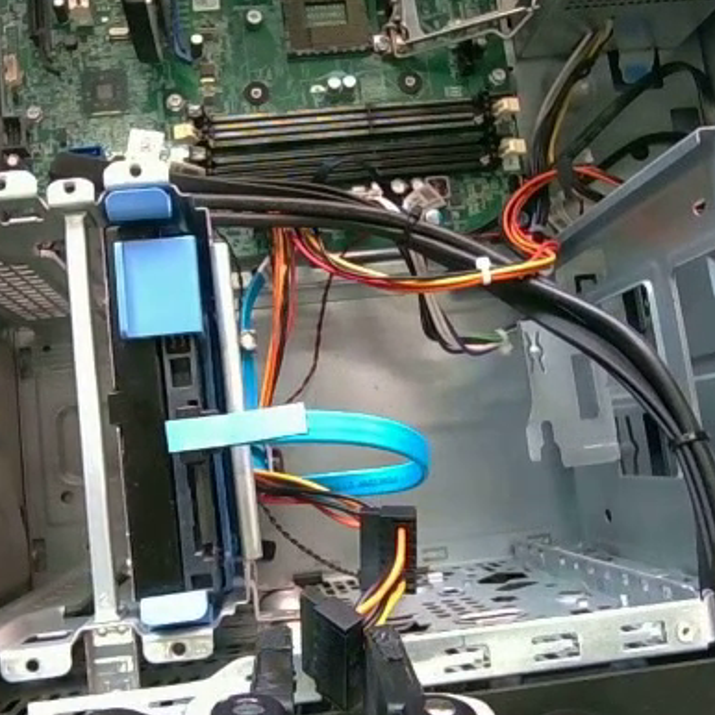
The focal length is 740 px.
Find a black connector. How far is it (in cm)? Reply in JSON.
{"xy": [330, 621], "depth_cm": 15.9}
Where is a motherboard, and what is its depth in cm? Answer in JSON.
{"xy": [310, 47], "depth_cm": 35.4}
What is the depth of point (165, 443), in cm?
19.2
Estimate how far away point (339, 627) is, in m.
0.156
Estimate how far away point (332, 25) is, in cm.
35.5
